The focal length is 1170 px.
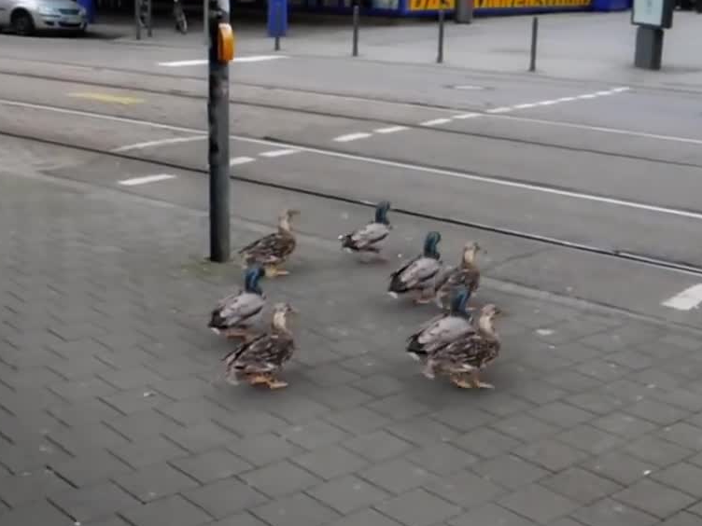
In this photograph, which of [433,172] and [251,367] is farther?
[433,172]

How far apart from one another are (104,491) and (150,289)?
3200 mm

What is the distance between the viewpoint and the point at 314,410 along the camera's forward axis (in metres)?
6.00

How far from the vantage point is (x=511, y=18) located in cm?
4095

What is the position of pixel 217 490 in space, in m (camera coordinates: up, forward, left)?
(-0.98, 5.06, 0.58)

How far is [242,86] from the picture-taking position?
21174 millimetres

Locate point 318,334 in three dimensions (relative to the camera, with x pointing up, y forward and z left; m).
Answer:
(-0.44, 7.29, 0.20)

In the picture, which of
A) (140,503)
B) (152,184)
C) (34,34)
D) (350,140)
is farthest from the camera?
(34,34)

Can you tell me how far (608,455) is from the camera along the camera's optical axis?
5526 mm

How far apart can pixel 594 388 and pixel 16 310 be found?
3.66 metres

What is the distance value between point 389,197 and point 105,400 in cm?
621

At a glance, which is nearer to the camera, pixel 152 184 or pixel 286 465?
pixel 286 465

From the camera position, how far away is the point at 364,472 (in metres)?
5.27

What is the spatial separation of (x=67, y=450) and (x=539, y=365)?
9.18 feet

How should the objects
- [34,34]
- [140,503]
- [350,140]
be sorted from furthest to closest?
[34,34] → [350,140] → [140,503]

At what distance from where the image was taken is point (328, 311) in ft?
25.6

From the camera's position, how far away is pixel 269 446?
5.54 m

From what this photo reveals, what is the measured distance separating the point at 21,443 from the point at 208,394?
1.07m

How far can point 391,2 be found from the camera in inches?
1486

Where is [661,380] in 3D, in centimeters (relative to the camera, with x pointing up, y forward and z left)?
(-66, 660, -176)

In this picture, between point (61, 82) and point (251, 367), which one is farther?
point (61, 82)

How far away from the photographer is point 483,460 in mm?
5440

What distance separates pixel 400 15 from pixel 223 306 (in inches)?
1261
